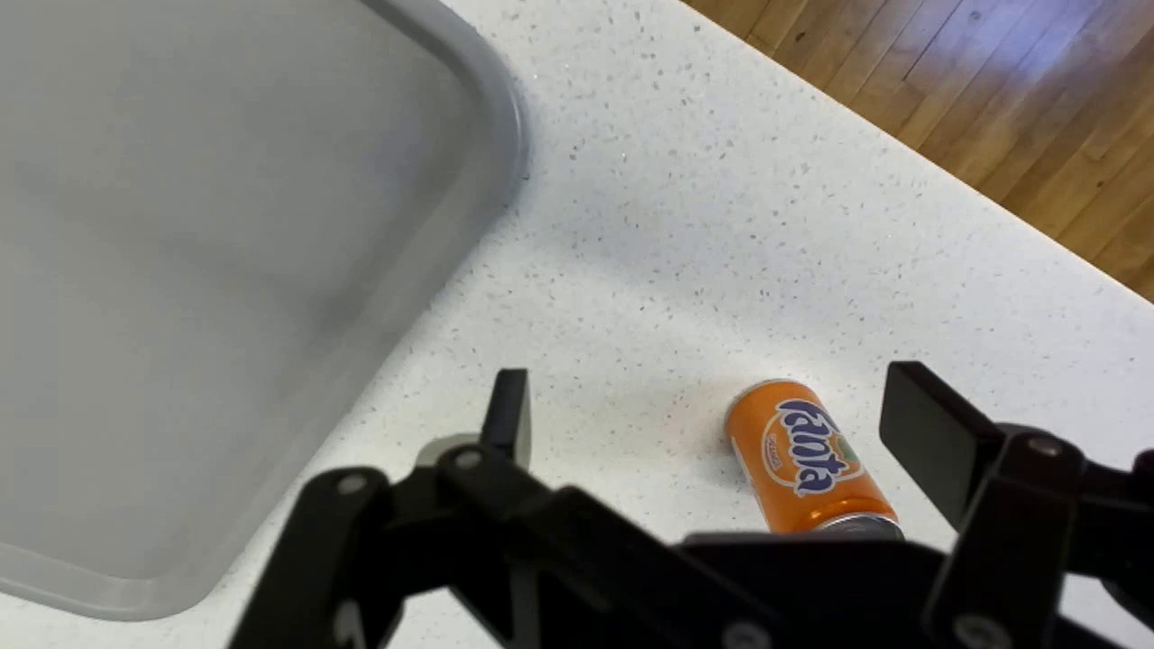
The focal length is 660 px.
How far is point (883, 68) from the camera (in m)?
1.192
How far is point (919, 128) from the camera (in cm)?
125.7
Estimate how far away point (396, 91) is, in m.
0.279
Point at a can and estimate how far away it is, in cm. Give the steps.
Pixel: (801, 456)
Edges: (759, 504), (849, 445)
Size in the image = sqrt((849 - 759)^2 + (504 - 445)^2) = 108 px
Actual size: about 5.4 cm
Distance from the camera = focal length * actual size / size in the image = 660 * 5.4 / 108 = 33.0 cm
